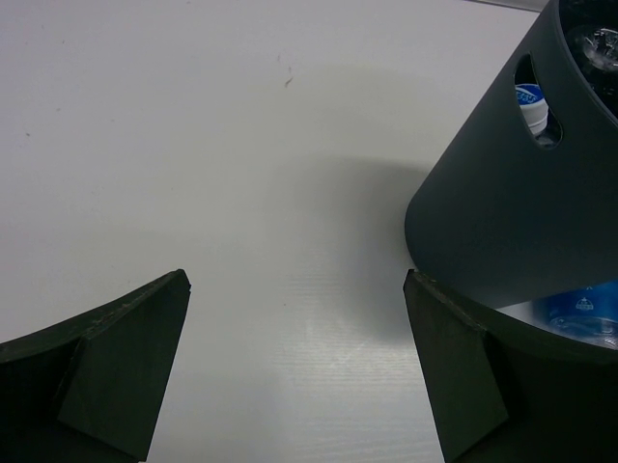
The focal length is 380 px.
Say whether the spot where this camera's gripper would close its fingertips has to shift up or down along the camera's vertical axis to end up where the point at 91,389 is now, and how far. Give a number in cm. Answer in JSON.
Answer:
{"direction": "down", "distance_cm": 1.7}

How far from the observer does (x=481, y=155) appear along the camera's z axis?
257 mm

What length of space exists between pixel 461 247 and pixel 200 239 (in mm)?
234

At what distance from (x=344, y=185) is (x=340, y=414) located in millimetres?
224

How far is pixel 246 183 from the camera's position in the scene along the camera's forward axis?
391mm

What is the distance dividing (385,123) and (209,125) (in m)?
0.21

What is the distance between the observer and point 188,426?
0.30 metres

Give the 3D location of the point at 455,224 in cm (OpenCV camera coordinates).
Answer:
(11.6, -0.6, 30.7)

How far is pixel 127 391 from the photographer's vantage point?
0.10 meters

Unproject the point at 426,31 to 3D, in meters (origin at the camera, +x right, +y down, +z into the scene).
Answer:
(0.163, -0.289, 0.539)

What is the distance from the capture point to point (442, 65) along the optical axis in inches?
20.27

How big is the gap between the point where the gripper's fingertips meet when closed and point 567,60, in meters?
0.17

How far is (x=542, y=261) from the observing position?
0.847 ft

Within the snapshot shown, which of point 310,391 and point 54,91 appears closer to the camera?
point 310,391

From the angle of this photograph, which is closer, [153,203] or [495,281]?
[495,281]

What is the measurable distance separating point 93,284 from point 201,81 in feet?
0.83

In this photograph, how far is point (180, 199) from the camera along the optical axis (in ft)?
1.22

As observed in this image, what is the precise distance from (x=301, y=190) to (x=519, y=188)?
0.719 ft

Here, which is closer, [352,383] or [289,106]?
[352,383]

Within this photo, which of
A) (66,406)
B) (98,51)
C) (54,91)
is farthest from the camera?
(98,51)

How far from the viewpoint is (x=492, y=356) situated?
3.12 inches

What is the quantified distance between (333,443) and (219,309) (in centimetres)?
14.7

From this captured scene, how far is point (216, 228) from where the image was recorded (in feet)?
1.20

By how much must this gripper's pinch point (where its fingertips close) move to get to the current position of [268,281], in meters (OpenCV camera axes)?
(-0.034, 0.027, 0.205)

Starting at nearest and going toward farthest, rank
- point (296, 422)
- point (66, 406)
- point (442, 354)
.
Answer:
point (66, 406) < point (442, 354) < point (296, 422)

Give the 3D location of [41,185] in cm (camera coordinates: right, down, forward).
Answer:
(-25.8, -4.4, 35.5)

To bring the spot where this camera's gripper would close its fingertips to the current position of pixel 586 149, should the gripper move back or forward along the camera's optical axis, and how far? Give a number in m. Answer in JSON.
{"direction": "forward", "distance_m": 0.033}
